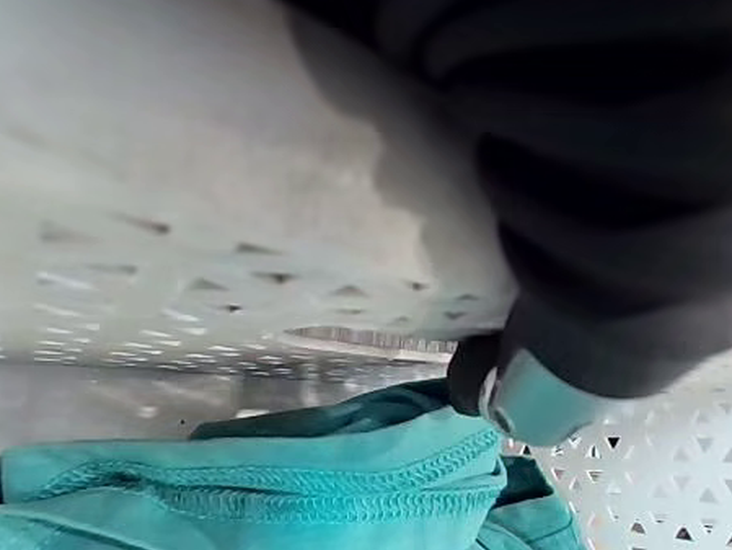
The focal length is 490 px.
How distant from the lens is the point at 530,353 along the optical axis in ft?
0.236

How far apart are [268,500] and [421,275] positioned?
0.065m

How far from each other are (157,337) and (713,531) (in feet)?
0.647

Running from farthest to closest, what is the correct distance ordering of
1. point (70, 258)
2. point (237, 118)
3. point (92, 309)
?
point (92, 309) > point (70, 258) > point (237, 118)

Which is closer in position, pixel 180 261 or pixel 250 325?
pixel 180 261

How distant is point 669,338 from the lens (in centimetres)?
5.8

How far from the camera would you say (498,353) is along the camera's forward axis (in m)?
0.086

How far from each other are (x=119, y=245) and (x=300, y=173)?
0.090 feet

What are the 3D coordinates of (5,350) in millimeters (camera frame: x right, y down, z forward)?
(-111, 24, 159)

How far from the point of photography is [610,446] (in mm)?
197

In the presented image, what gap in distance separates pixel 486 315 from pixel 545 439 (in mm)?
29

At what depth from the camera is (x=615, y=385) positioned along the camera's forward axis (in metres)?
0.069

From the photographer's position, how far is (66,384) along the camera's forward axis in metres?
0.192

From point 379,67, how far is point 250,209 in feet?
0.065

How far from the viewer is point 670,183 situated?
4.5 cm

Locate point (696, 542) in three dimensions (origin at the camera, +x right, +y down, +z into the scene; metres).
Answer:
(0.123, 0.099, 0.164)

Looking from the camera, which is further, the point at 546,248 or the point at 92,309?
the point at 92,309

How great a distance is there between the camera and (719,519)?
0.160 m

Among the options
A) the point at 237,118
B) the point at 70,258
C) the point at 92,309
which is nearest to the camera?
the point at 237,118

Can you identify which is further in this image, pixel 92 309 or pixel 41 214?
pixel 92 309

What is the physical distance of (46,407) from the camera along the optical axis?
7.45 inches

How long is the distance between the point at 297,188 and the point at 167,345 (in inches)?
3.94

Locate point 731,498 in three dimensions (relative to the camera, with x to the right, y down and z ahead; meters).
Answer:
(0.130, 0.079, 0.158)
